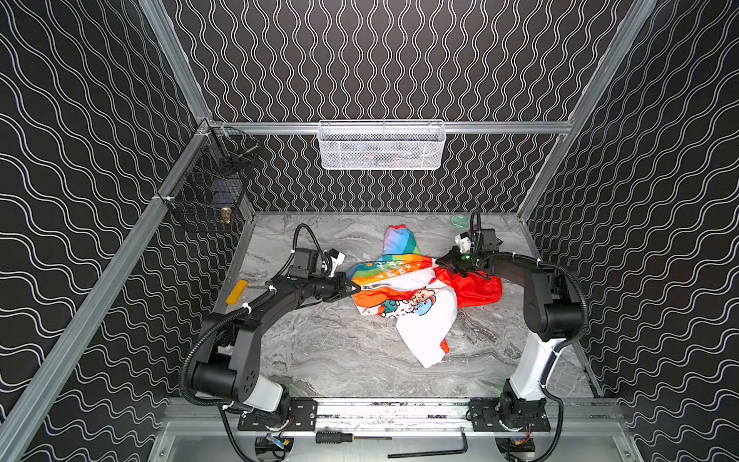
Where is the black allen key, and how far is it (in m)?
(464, 435), 0.724 m
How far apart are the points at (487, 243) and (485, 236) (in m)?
0.024
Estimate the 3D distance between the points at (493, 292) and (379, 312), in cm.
38.3
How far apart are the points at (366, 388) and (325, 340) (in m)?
0.186
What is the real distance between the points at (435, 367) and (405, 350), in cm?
9.4
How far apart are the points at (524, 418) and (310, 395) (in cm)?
54.3
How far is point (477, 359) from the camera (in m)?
0.854
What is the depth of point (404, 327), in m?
0.891
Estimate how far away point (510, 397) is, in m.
0.670
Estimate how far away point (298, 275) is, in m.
0.727
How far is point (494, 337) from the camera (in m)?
0.892
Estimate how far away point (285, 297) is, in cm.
61.0
